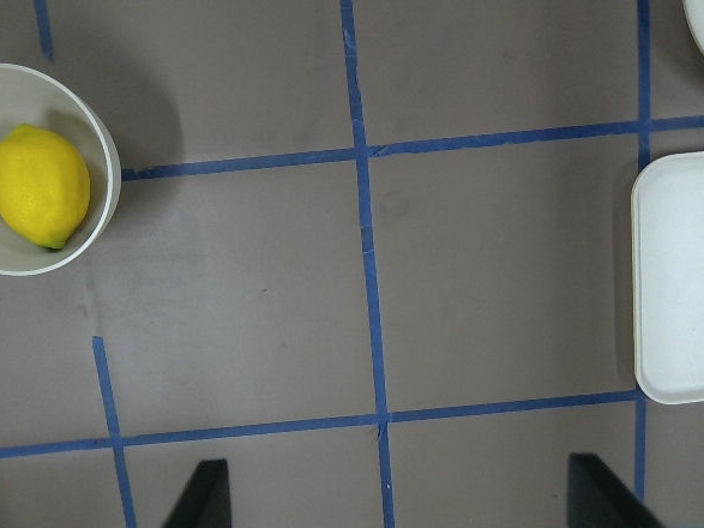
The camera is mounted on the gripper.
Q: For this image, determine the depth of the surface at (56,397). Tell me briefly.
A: Depth: 50.6 centimeters.
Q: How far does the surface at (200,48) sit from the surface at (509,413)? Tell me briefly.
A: Roughly 41.4 centimeters.
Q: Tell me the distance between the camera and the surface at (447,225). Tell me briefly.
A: Approximately 48.0 centimeters.
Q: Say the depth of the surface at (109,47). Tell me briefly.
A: I'd say 45.3 centimeters.
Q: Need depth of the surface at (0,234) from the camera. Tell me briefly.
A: About 44.4 centimeters.
